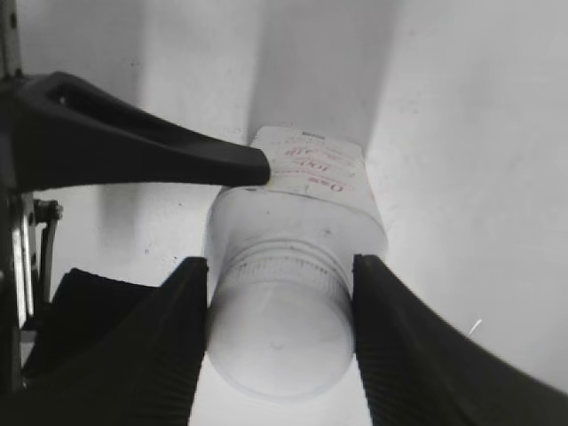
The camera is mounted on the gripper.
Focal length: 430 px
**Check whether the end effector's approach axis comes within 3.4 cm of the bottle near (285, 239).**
Yes

